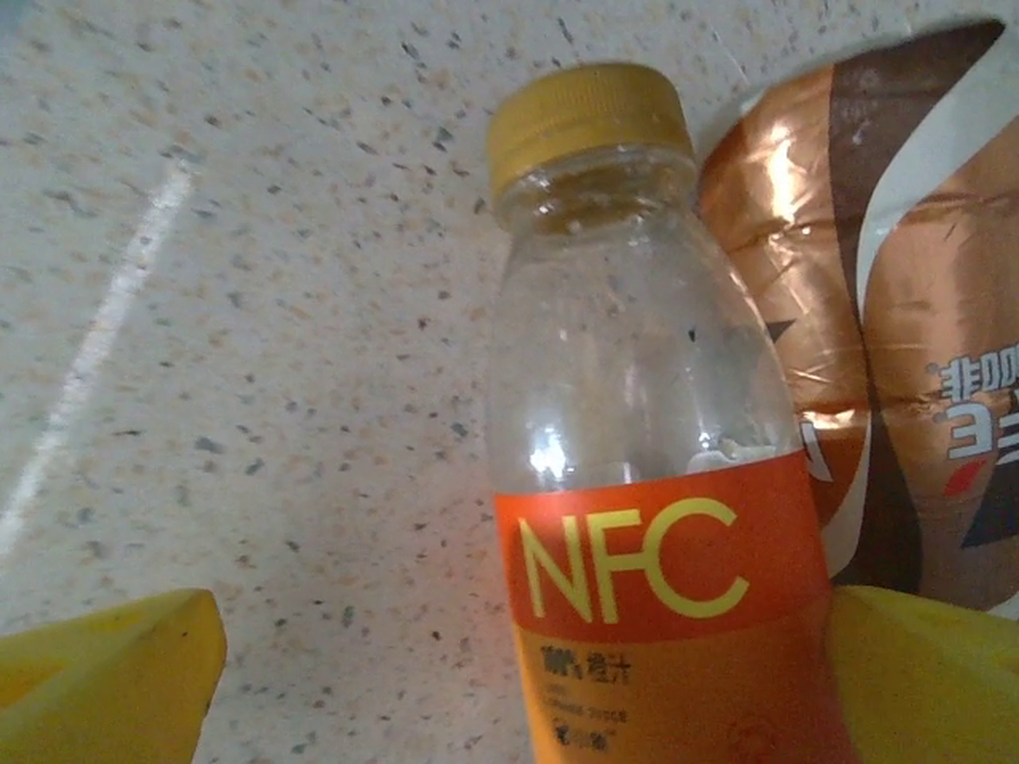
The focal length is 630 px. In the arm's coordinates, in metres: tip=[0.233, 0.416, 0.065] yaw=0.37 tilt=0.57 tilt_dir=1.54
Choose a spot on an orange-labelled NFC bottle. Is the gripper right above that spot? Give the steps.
Orange-labelled NFC bottle: at (655, 527)
Spot straight below the gripper: (501, 596)
Error right in the image: about 0.019 m
Error up in the image: about 0.014 m
Image right, in the arm's axes = (cos(yaw), sin(yaw)) = (cos(0.37), sin(0.37)) = (0.932, 0.362)
Image up, in the arm's axes = (-sin(yaw), cos(yaw)) = (-0.362, 0.932)
Move = error right * image right + error up * image up = 0.019 * (0.932, 0.362) + 0.014 * (-0.362, 0.932) = (0.013, 0.020) m
New position = tip + move = (0.233, 0.416) + (0.013, 0.020) = (0.246, 0.436) m
Distance to move = sqrt(0.013^2 + 0.020^2) = 0.024 m
Lined up (within 0.02 m)? 0.024 >= 0.02, so no
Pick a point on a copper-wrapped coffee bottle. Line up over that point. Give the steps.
Copper-wrapped coffee bottle: at (892, 319)
Spot straight below the gripper: (501, 596)
Error right in the image: about 0.067 m
Error up in the image: about 0.047 m
Image right, in the arm's axes = (cos(yaw), sin(yaw)) = (cos(0.37), sin(0.37)) = (0.932, 0.362)
Image up, in the arm's axes = (-sin(yaw), cos(yaw)) = (-0.362, 0.932)
Move = error right * image right + error up * image up = 0.067 * (0.932, 0.362) + 0.047 * (-0.362, 0.932) = (0.045, 0.068) m
New position = tip + move = (0.233, 0.416) + (0.045, 0.068) = (0.278, 0.484) m
Distance to move = sqrt(0.045^2 + 0.068^2) = 0.082 m
Lined up to begin with (within 0.02 m)? 0.082 >= 0.02, so no
